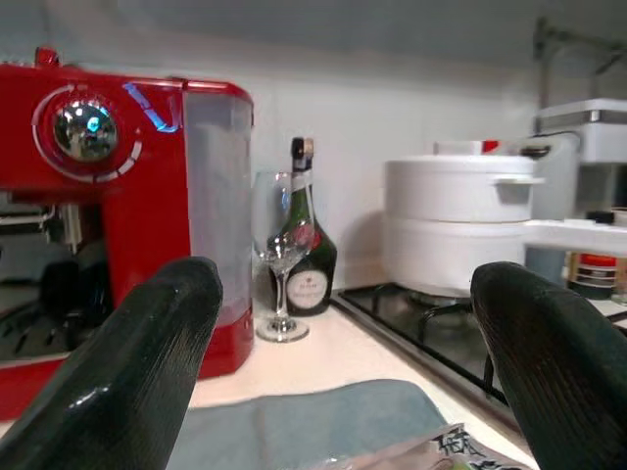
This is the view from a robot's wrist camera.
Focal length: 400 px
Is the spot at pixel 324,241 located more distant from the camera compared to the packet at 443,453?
Yes.
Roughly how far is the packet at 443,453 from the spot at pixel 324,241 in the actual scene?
Approximately 32.6 centimetres.
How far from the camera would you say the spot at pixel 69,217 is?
Approximately 36.6 centimetres.
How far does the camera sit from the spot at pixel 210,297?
Approximately 8.9 centimetres.
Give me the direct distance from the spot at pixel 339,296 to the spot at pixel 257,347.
Approximately 16.9 centimetres.
